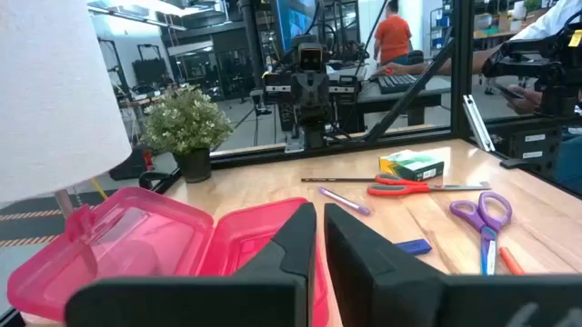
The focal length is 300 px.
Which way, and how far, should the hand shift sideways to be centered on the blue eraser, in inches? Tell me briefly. Looks like 5.5 inches right.
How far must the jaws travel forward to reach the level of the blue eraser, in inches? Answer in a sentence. That'd be 8.2 inches.
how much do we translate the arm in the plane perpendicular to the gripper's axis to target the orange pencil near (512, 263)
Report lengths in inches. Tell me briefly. Roughly 8.7 inches right and 5.8 inches down.
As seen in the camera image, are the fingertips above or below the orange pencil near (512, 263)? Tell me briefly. In the camera image, the fingertips are above the orange pencil near (512, 263).
